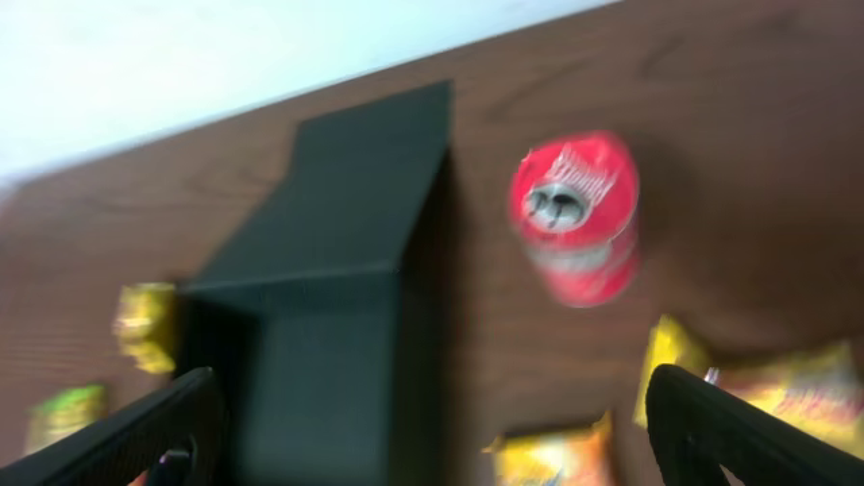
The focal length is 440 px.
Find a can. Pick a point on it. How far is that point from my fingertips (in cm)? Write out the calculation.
Where the fingertips would meet: at (427, 402), depth ≈ 9.5 cm
Can: at (574, 188), depth ≈ 23.4 cm
Forward = object depth - fingertip depth = 23.4 - 9.5 = 13.9 cm
Right of the fingertips ≈ 7.8 cm
Down from the fingertips ≈ -6.3 cm
Total distance = √(forward² + right² + down²) = √(13.9² + 7.8² + (-6.3)²) = 17.1 cm
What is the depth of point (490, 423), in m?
0.30
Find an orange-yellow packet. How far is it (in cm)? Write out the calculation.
Position in the image: (559, 458)
Edges: (494, 454), (608, 449)
Span in pixels = √((608 - 494)² + (454 - 449)²) = 114 px
True span ≈ 6.6 cm
Depth = focal length × true span / span in pixels = 440 × 6.6 / 114 = 25.5 cm
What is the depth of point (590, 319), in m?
0.30
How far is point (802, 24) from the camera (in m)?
0.33
